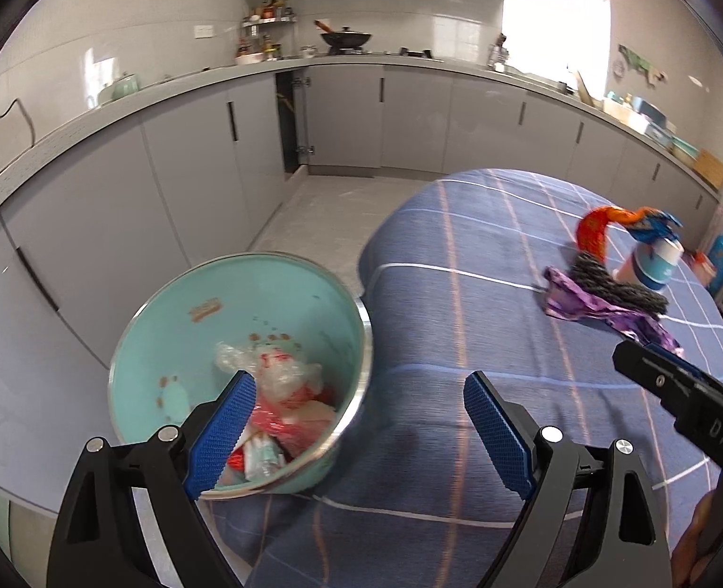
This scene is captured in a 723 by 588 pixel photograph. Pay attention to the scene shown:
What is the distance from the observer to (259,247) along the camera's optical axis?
122.1cm

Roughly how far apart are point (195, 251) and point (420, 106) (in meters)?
1.365

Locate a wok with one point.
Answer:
(344, 38)

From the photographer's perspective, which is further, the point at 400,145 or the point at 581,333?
the point at 400,145

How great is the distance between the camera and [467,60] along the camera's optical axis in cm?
146.4

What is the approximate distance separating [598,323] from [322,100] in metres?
1.701

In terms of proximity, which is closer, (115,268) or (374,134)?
(115,268)

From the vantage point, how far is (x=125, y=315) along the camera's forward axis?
1.667 ft

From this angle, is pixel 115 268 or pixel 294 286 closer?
pixel 294 286

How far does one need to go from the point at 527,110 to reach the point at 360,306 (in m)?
1.730

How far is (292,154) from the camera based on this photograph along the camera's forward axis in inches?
63.59

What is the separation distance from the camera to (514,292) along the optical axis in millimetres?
215

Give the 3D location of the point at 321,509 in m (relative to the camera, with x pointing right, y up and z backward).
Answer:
(-0.026, -0.139, -0.150)

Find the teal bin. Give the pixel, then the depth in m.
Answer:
(169,327), 0.248 m

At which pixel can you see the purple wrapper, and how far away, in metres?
(590, 308), 0.190 metres

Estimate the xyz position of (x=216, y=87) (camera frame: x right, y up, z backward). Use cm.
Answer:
(-44.1, 63.3, -64.5)

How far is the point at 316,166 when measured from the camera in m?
1.716

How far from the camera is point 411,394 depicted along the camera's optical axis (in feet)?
0.503

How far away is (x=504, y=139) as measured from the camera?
4.546ft

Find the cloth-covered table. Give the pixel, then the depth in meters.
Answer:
[453, 294], 0.207 meters

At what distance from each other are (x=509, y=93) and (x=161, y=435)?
5.987 ft
